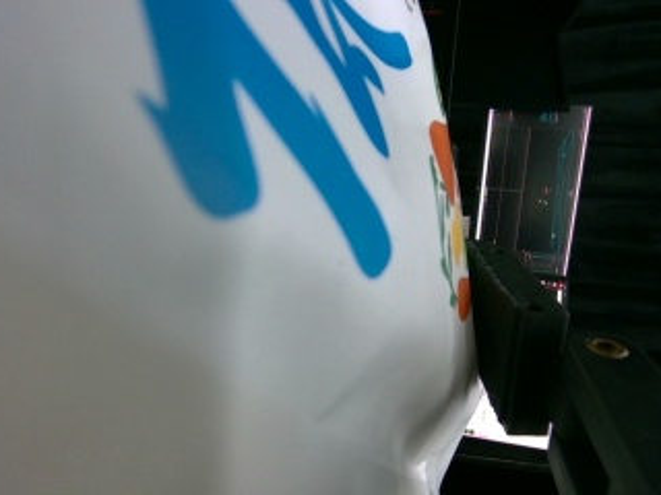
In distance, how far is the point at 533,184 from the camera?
1924 millimetres

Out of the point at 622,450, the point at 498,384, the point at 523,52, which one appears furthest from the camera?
the point at 523,52

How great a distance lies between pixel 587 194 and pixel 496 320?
2.310 metres

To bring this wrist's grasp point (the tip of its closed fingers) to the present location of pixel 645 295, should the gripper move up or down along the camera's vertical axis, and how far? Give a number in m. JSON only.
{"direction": "down", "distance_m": 0.226}

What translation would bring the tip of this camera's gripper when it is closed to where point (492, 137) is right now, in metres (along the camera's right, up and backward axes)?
(0.698, 0.494, -1.817)

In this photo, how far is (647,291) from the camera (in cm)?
205.9

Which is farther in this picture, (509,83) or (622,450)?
(509,83)

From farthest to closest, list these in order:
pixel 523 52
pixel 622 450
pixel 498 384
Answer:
pixel 523 52
pixel 498 384
pixel 622 450

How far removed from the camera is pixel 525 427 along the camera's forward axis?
81 millimetres

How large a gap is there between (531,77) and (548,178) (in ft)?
1.425

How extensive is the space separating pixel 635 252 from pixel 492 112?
0.979 metres

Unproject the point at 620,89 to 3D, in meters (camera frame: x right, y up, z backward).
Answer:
(1.330, 0.725, -1.964)

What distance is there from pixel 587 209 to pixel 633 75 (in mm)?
633

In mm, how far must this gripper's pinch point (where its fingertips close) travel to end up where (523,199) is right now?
2025

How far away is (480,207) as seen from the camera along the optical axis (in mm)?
1968

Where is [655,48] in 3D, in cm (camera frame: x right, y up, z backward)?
(146.7, 90.0, -192.1)

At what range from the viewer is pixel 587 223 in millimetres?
2068

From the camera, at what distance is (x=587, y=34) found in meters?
1.961

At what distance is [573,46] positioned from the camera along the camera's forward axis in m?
1.976

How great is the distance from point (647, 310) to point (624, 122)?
35.68 inches

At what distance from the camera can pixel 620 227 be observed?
2.043 meters

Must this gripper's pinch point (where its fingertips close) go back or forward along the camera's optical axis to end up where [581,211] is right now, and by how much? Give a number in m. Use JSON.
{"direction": "forward", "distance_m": 1.954}

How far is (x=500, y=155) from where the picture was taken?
1.930 meters

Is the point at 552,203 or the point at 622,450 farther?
the point at 552,203

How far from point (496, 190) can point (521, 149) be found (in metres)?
0.205

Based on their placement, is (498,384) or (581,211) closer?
(498,384)

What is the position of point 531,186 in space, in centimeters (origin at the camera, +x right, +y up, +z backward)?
(89.1, 26.9, -192.7)
